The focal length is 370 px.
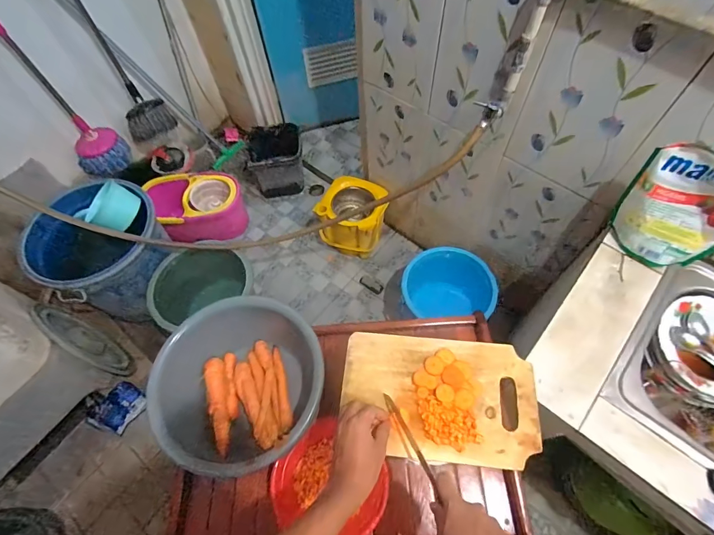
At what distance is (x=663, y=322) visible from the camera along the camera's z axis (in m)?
0.776

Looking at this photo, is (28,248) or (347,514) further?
(28,248)

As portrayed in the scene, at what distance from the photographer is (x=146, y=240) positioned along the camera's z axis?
124.8 centimetres

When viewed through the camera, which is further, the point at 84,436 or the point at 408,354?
the point at 84,436

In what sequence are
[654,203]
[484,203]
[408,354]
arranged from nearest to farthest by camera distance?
[408,354]
[654,203]
[484,203]

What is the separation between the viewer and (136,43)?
70.62 inches

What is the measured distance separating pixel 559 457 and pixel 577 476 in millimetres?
67

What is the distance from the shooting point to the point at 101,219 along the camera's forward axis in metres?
1.371

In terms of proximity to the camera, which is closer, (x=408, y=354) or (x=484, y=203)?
(x=408, y=354)

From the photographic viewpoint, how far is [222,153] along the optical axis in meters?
1.948

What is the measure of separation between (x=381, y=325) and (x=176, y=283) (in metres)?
0.839

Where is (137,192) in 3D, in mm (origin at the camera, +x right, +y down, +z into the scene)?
(-792, -271, 1351)

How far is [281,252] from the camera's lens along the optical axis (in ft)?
5.773

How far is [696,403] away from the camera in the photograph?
0.736m

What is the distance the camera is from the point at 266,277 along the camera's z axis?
1631mm

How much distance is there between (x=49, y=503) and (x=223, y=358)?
1.047 meters

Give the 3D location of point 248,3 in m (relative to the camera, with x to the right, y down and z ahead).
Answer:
(-0.418, -1.013, 1.439)

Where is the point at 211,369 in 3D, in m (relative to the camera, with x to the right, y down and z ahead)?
(-0.294, 0.206, 0.756)

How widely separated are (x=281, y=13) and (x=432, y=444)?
1.655 m

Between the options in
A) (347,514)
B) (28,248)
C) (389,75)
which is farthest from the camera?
(28,248)

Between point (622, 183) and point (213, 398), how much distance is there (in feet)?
3.155

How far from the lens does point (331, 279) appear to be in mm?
1616

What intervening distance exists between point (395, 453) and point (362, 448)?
0.102m
